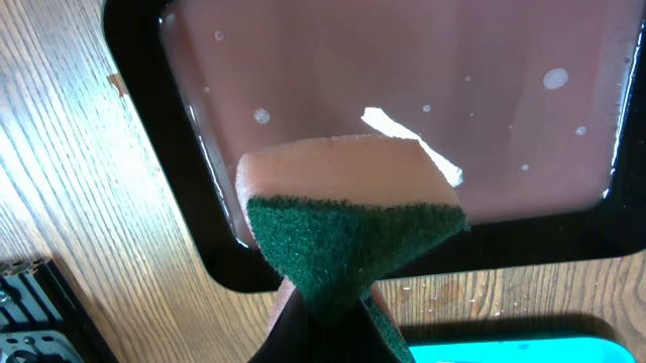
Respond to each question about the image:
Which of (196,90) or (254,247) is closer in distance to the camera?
(196,90)

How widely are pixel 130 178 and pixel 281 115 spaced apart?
0.121m

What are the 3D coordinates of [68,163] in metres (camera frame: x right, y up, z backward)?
(-0.181, 0.013, -0.229)

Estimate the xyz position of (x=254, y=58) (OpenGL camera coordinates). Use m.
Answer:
(-0.040, 0.071, -0.186)

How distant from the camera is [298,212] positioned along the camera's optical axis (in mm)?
67

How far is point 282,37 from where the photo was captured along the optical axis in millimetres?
180

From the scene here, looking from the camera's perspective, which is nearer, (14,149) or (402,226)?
(402,226)

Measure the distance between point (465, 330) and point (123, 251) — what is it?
0.952ft

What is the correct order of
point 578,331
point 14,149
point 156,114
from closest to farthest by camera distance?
point 156,114, point 14,149, point 578,331

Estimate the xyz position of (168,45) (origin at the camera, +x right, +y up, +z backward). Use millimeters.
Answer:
(-89, 78, -185)

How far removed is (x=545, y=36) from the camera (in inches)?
6.74

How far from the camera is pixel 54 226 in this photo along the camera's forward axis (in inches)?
10.00

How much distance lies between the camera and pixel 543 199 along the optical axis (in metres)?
0.212

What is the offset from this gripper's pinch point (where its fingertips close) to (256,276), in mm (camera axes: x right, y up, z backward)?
(-45, -30, -128)

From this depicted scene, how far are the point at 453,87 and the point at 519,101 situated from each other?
0.128ft

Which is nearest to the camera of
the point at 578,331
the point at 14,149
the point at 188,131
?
the point at 188,131

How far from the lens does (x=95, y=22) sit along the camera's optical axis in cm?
18.7

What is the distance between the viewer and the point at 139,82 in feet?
0.551

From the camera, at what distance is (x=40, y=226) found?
0.255 metres

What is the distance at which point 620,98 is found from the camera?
181 mm

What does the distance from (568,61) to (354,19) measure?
0.118 m

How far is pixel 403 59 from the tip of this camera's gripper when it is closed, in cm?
14.1

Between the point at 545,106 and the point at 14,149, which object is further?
the point at 14,149

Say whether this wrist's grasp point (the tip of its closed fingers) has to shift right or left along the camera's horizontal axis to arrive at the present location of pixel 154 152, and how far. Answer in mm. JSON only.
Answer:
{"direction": "left", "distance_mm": 90}

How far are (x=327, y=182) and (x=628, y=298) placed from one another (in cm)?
30.5

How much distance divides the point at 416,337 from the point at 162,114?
0.263 m

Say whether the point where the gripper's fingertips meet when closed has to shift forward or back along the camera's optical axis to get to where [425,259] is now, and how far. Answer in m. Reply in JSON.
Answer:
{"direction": "forward", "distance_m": 0.115}
